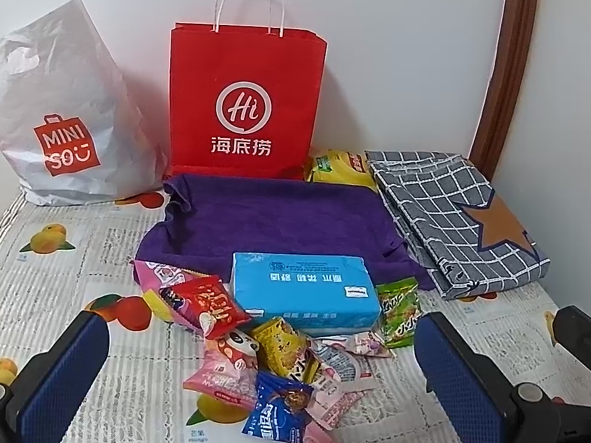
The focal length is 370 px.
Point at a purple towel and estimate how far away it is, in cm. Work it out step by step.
Position in the image: (216, 217)
Edges: (156, 224), (402, 239)
Span in the image = √((402 - 156)² + (239 - 224)²) = 246 px
Real span ≈ 34.5 cm
Depth = focal length · real span / span in the image = 370 · 34.5 / 246 = 51.9 cm
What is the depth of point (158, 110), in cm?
64.5
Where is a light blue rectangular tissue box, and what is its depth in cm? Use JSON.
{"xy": [322, 295], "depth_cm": 36.9}
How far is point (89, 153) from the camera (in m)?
0.50
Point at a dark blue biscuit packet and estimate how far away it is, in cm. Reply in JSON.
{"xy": [280, 418], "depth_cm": 27.8}
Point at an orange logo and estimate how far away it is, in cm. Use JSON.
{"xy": [65, 139], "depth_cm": 48.5}
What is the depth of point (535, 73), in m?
0.58
